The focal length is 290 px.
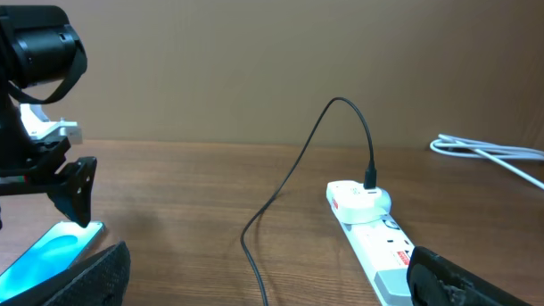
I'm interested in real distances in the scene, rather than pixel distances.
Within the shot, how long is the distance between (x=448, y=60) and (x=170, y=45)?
1.790ft

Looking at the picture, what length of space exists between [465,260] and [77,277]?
40.1 cm

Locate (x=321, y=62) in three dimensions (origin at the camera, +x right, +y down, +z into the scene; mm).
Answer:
(98, -180, 574)

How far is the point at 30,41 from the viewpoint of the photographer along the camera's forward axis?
254mm

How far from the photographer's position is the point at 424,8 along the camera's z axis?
1.724ft

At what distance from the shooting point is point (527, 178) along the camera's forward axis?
50.4 centimetres

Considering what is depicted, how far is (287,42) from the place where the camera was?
560mm

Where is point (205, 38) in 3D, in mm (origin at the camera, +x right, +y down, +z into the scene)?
(-130, -224, 564)

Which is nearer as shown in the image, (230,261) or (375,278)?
(375,278)

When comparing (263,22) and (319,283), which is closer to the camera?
(319,283)

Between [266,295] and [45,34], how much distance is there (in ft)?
1.08

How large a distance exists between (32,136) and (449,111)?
700mm

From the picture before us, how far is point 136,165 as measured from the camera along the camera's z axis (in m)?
0.55

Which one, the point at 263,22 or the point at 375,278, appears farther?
the point at 263,22

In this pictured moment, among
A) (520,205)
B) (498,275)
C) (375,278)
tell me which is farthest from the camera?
(520,205)

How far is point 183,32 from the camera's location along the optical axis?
56.0 cm

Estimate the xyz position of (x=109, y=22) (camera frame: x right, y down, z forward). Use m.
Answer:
(-0.318, -0.254, 0.557)

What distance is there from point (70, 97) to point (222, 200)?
45.4cm

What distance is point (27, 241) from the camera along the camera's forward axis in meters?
0.36

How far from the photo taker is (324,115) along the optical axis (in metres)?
0.62

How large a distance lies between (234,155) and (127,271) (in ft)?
1.63

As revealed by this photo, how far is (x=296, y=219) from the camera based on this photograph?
15.98 inches

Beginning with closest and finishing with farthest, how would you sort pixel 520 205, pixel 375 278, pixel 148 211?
pixel 375 278 → pixel 148 211 → pixel 520 205
